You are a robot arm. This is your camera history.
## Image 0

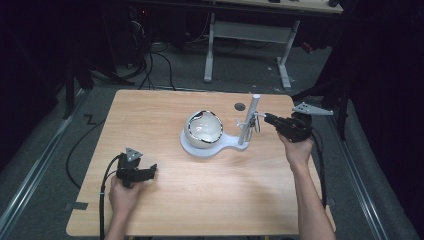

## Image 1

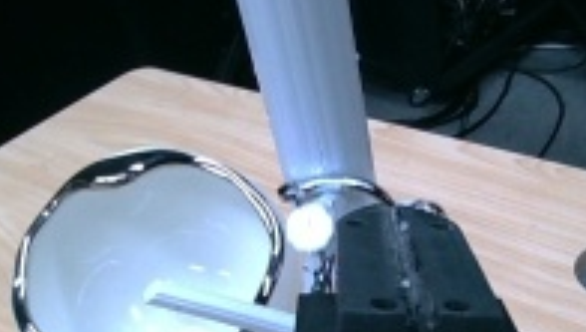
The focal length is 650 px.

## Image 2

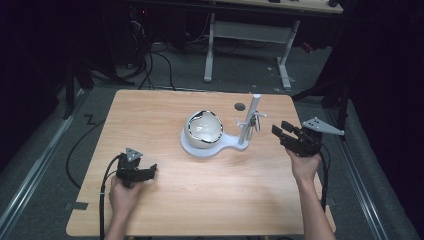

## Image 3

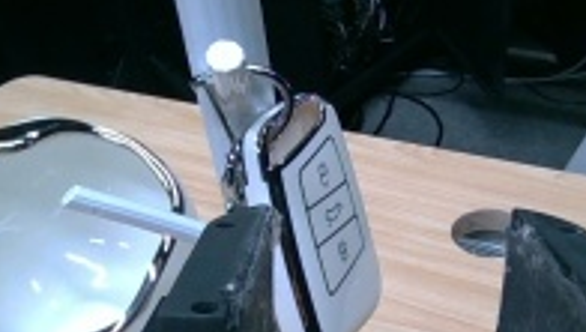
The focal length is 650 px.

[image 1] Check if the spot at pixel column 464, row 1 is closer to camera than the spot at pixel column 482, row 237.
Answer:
no
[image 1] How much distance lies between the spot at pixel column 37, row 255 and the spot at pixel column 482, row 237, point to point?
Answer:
25 centimeters
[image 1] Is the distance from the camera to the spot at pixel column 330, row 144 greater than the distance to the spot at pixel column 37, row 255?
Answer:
no
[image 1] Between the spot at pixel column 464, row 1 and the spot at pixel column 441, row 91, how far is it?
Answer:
24 centimeters
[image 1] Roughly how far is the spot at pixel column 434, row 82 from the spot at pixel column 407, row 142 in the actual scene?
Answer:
122 centimeters
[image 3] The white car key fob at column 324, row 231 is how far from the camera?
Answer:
17 centimeters
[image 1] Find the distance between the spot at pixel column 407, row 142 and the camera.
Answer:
51 centimeters
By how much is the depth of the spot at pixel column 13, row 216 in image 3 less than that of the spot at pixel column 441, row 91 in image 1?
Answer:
134 centimeters
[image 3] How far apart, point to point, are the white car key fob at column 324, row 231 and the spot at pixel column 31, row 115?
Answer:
54 centimeters
